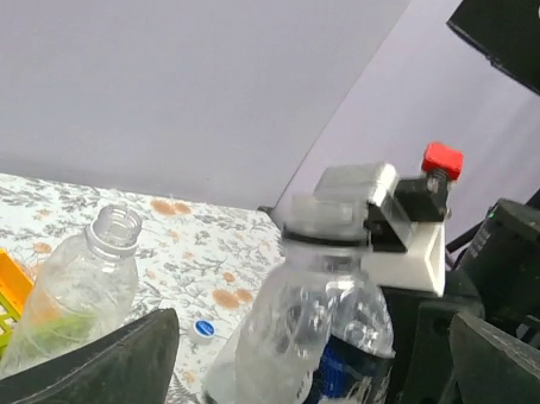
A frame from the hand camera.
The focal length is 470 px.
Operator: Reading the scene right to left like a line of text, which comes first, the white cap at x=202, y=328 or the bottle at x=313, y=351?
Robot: the bottle
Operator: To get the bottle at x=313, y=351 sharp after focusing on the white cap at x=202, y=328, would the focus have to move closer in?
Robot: yes
